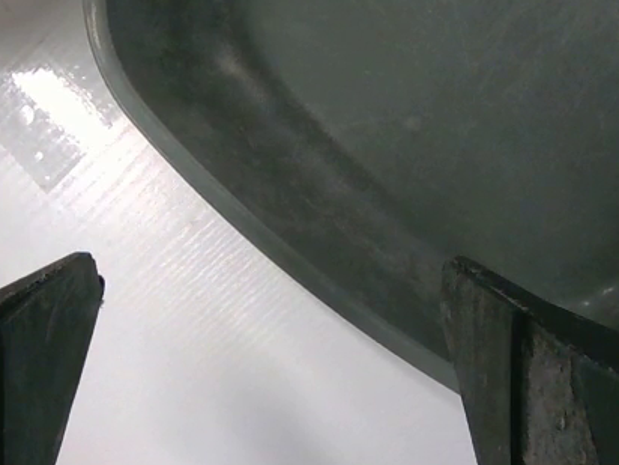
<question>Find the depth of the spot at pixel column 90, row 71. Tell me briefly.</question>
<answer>I'd estimate 10.1 inches.</answer>
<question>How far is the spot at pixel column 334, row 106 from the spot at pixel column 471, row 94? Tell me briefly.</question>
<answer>I'd say 2.2 inches.</answer>
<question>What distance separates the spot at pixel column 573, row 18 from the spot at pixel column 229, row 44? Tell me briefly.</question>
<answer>Somewhere around 5.3 inches.</answer>
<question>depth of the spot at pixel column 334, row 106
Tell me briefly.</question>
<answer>Its depth is about 9.6 inches.</answer>
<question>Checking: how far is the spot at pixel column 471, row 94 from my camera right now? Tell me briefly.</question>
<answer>The depth is 9.2 inches.</answer>
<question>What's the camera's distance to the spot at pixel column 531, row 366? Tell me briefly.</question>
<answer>4.0 inches or so.</answer>
